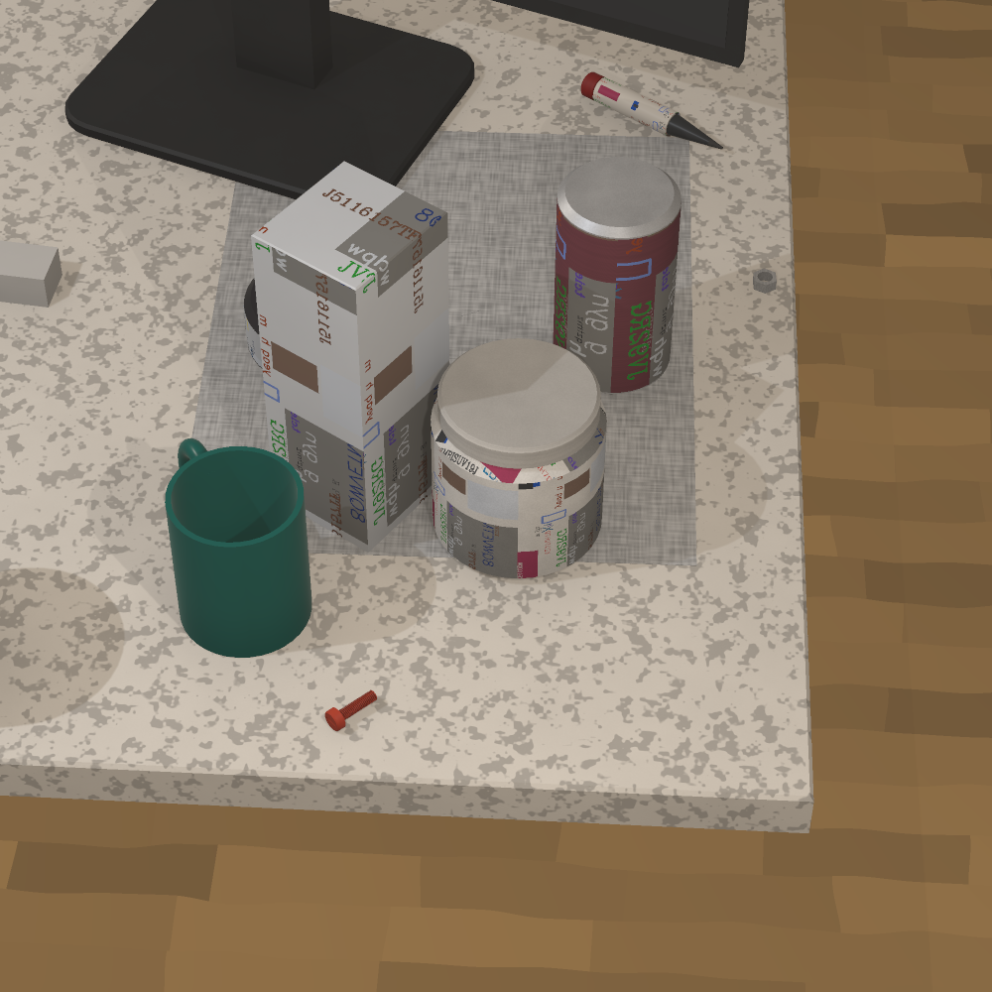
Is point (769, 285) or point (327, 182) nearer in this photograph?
point (327, 182)

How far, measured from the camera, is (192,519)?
4.276 ft

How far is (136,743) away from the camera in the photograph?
1264 mm

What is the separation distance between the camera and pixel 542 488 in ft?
4.212

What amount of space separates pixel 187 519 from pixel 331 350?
11.9cm

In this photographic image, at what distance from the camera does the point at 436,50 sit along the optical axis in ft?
5.353

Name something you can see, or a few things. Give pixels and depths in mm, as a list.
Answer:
- mug (246, 576): 1257 mm
- bolt (348, 710): 1268 mm

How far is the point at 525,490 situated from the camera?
1.283 metres

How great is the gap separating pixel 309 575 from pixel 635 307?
23.5 centimetres

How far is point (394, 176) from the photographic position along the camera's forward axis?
1.548 m

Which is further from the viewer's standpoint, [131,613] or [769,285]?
[769,285]

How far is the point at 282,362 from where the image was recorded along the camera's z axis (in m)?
1.292

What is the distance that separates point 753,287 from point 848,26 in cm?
136.8

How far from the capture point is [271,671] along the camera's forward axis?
4.251 feet

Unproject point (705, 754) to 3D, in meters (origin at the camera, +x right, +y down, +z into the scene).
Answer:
(0.103, 0.127, 1.261)

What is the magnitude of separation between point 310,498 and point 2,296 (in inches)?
10.00

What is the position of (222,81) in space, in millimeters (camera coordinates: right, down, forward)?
(-171, -259, 1609)

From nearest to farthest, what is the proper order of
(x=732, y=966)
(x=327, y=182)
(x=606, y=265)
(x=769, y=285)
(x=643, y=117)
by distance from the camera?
(x=327, y=182) < (x=606, y=265) < (x=769, y=285) < (x=643, y=117) < (x=732, y=966)
